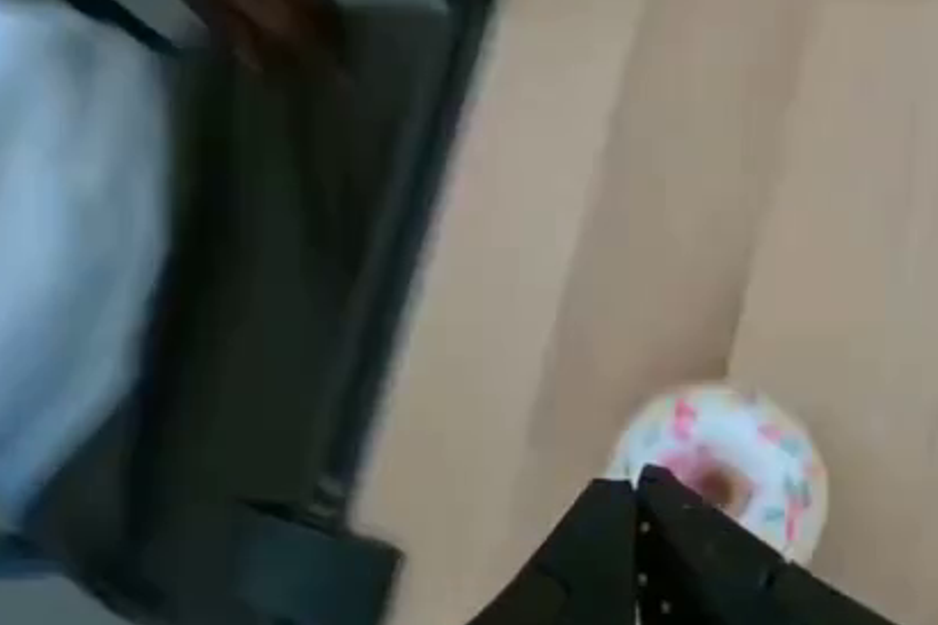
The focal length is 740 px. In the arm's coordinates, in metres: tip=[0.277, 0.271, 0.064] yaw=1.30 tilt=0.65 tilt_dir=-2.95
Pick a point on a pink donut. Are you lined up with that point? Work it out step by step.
Pink donut: pixel (742, 463)
Going straight down, the gripper lands at: (693, 509)
Gap right in the image ≈ 0.013 m
Gap up in the image ≈ 0.008 m
Image right, in the arm's axes = (cos(yaw), sin(yaw)) = (cos(1.30), sin(1.30)) = (0.267, 0.964)
Image up, in the arm's axes = (-sin(yaw), cos(yaw)) = (-0.964, 0.267)
Move = gap right · image right + gap up · image up = 0.013 · (0.267, 0.964) + 0.008 · (-0.964, 0.267) = (-0.004, 0.015) m
Goal = tip + move = (0.277, 0.271) + (-0.004, 0.015) = (0.273, 0.286) m
Distance to move = √((-0.004)² + 0.015²) = 0.016 m
Lined up (within 0.02 m)? 0.016 < 0.02, so yes
